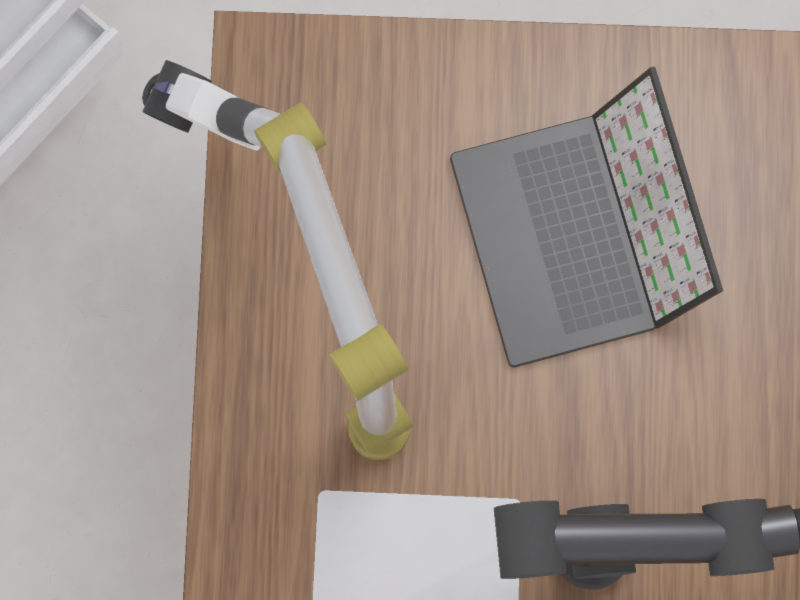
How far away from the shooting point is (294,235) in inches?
123.76

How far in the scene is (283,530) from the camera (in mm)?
3069

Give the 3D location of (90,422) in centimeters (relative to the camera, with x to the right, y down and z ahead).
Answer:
(-52.3, 20.7, 384.1)

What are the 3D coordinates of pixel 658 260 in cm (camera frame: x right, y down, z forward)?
(34.8, -5.3, 306.4)

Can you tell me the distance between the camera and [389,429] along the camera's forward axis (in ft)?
9.687

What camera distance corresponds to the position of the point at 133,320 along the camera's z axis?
152.47 inches

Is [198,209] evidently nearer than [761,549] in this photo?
No

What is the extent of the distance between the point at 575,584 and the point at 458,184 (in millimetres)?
572

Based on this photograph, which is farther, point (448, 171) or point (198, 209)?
point (198, 209)

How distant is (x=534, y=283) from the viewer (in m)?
3.120

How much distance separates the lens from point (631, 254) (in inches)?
123.12

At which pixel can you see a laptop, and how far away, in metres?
[587,227], 3.133 metres

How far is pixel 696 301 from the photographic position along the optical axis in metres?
2.992

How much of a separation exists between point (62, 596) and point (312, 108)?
42.13 inches

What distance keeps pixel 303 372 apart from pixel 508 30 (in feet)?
1.849

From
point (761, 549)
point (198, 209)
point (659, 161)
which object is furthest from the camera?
point (198, 209)

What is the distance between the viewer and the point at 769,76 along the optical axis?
3.187 m

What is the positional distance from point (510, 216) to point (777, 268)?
1.231 ft
